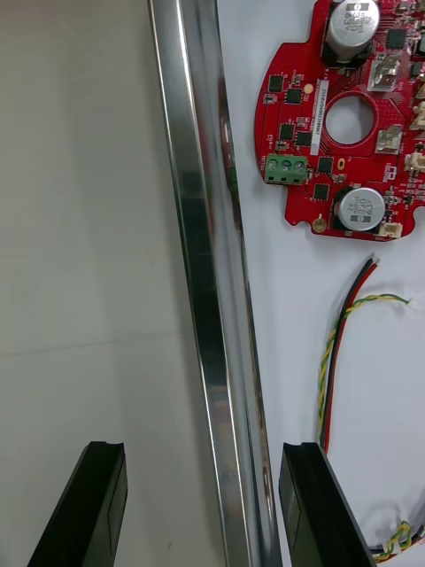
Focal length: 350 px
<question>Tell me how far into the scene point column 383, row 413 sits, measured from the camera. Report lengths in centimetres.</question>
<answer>17.0 centimetres</answer>
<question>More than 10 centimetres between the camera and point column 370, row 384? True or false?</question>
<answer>true</answer>
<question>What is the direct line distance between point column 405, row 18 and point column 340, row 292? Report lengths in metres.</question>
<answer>0.107 metres</answer>
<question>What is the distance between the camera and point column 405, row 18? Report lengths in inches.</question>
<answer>5.0 inches</answer>
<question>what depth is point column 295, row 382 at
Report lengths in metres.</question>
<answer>0.168 metres</answer>
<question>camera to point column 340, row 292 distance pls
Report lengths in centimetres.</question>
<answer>15.9 centimetres</answer>
